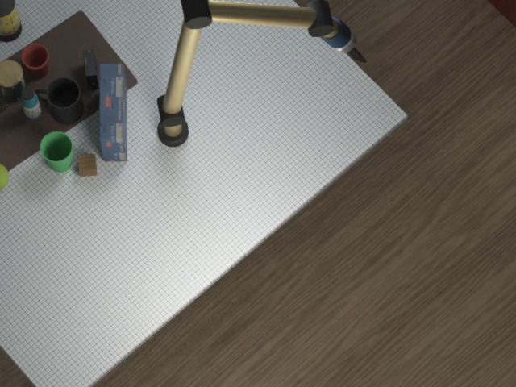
> How far into the scene is the box at (90, 69), counting from the camera, in metres?
4.56
> Tell me the distance from the camera to the cup at (35, 60). (Unit: metres)
4.65
> Give me the range from the camera to the bottle at (31, 104). (Unit: metres)
4.52
> Tell me how far into the scene point (173, 127) sits, measured from the camera. (Unit: metres)
4.51
> Compute the depth of point (272, 95) in camera coordinates. (Unit: metres)
4.64
